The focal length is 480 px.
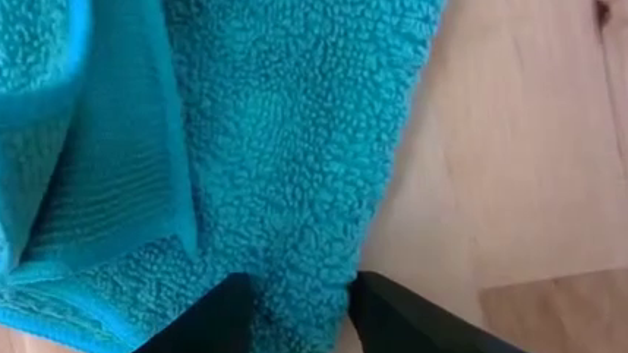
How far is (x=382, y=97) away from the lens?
10.3 cm

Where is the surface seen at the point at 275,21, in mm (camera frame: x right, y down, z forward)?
(-9, -34, 107)

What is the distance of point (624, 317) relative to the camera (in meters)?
0.097

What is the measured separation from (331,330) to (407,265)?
0.022 meters

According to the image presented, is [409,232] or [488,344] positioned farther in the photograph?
[409,232]

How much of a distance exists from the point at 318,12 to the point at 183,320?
0.229 ft

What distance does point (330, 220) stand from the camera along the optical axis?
4.07 inches

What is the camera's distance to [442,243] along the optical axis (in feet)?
0.343

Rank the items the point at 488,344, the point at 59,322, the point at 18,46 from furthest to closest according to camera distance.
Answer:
1. the point at 59,322
2. the point at 18,46
3. the point at 488,344

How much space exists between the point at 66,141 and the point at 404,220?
7.6cm

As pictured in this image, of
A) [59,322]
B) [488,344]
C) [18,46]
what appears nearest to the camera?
[488,344]

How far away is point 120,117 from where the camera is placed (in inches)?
4.10

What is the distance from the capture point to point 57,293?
4.41 inches

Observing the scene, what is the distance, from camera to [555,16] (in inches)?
4.00

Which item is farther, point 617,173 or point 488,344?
point 617,173

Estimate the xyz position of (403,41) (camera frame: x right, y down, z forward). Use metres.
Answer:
(0.018, -0.028, 0.102)

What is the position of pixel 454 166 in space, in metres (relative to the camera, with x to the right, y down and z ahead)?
(0.029, -0.002, 0.105)

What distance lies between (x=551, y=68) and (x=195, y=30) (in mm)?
76

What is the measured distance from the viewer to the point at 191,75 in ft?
0.364

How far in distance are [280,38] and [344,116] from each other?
23 millimetres

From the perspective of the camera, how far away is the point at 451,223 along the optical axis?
0.104 metres

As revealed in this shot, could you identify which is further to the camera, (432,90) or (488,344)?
(432,90)

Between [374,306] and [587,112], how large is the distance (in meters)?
0.056
